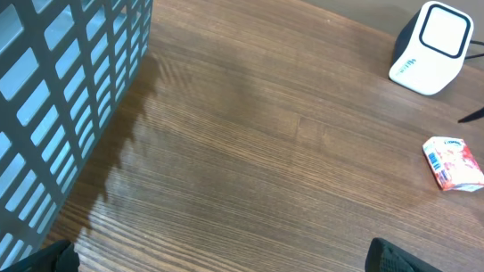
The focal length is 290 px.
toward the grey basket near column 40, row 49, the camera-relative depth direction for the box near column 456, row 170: closer
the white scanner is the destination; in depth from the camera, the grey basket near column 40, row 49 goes farther
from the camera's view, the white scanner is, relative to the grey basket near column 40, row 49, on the right.
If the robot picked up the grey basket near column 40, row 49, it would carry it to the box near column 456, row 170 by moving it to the right in the frame.
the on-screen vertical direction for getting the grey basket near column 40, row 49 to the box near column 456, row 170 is down
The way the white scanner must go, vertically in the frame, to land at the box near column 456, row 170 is down.
